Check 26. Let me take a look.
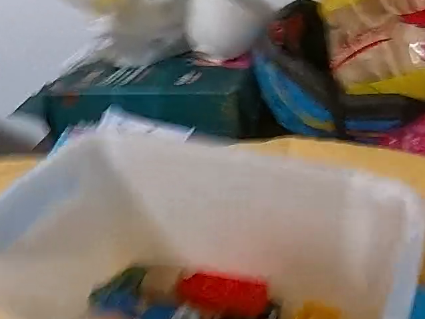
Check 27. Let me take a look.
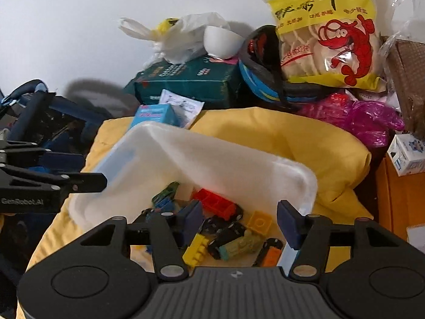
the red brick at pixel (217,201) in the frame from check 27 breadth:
3 centimetres
